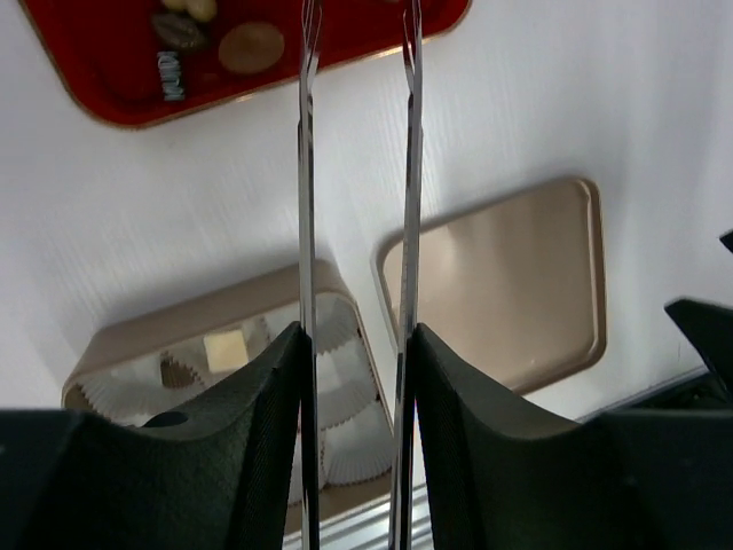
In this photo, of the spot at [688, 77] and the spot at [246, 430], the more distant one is the spot at [688, 77].
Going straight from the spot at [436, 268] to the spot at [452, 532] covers 28.0 cm.
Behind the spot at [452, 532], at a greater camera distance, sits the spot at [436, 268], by 27.3 cm.
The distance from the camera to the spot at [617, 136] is 35.0 cm.
